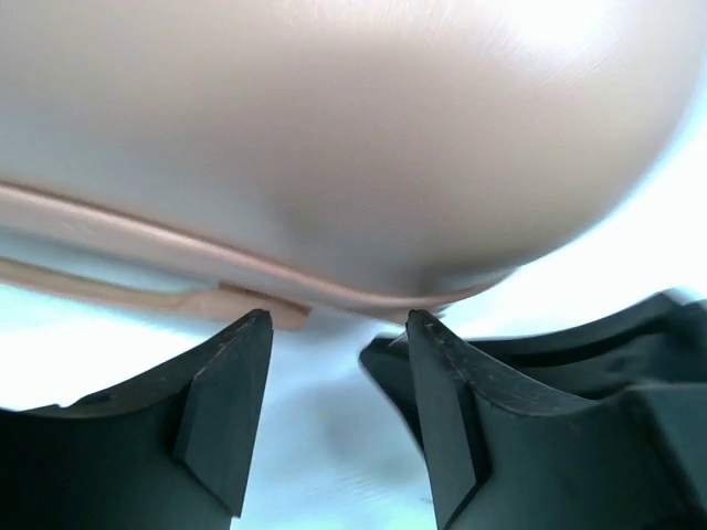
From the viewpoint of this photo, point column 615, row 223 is 14 inches away.
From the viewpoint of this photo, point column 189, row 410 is 3 inches away.
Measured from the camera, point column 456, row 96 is 4 inches away.
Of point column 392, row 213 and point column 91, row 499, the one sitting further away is point column 392, row 213.
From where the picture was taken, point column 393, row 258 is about 5 inches away.
